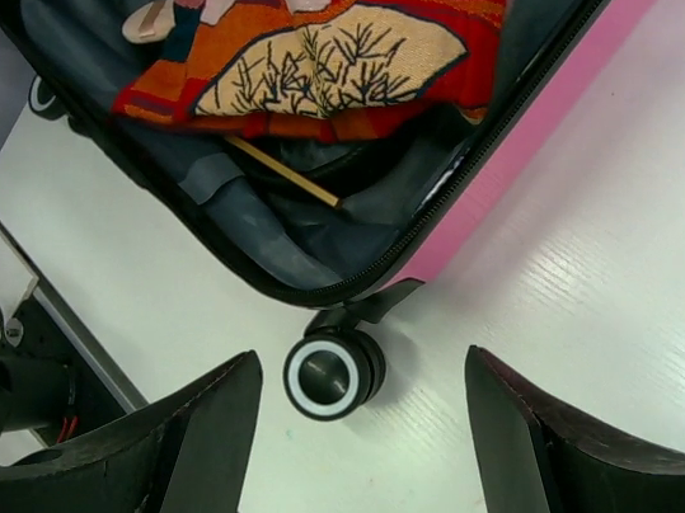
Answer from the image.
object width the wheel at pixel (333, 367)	6.5 cm.
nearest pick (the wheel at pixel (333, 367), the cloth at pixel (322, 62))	The cloth.
